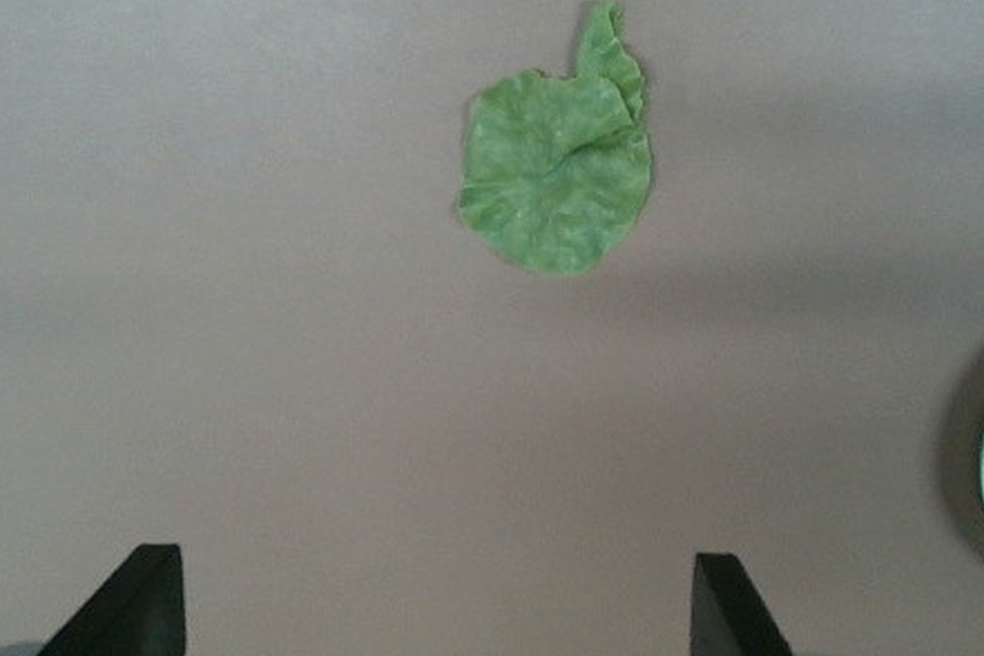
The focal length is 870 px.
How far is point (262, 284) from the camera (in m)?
0.526
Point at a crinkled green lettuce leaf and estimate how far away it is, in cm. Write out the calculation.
Location: (558, 148)
Edges: (468, 122), (647, 145)
Apparent span = sqrt((647 - 468)^2 + (145 - 122)^2) = 180 px
Physical span: about 10.4 cm
Distance = focal length * physical span / apparent span = 870 * 10.4 / 180 = 50.3 cm
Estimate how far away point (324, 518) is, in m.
0.559
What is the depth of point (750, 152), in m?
0.503
